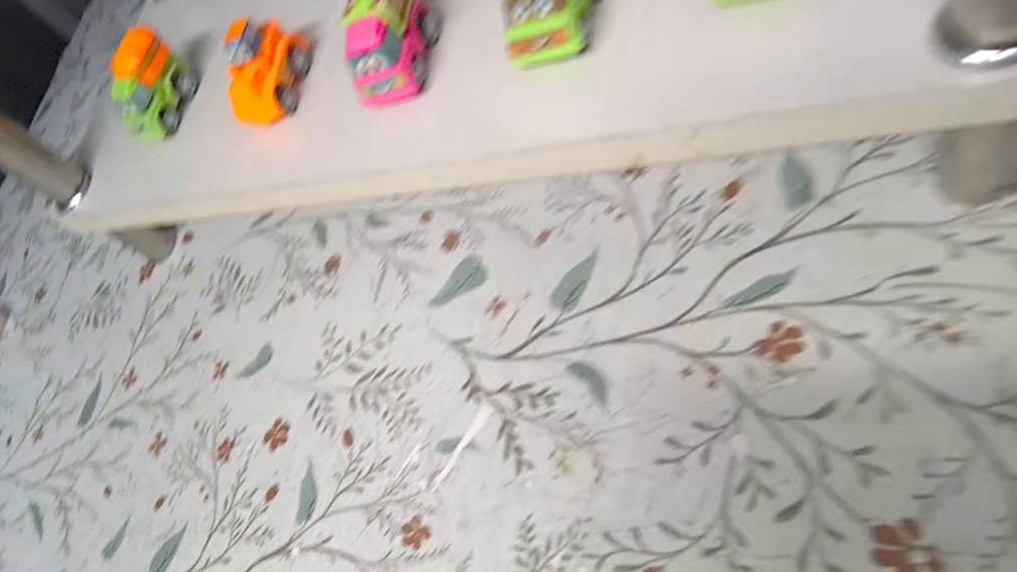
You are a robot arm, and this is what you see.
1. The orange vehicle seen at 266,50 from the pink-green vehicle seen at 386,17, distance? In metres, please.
0.082m
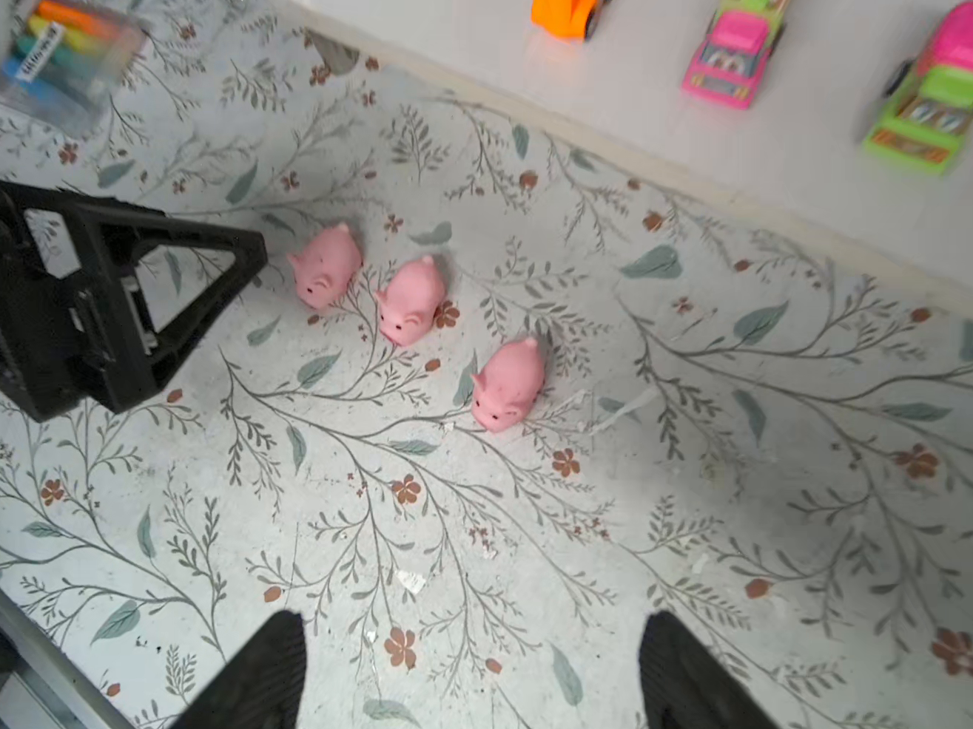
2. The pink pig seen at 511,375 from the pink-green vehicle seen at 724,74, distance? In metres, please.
0.154m
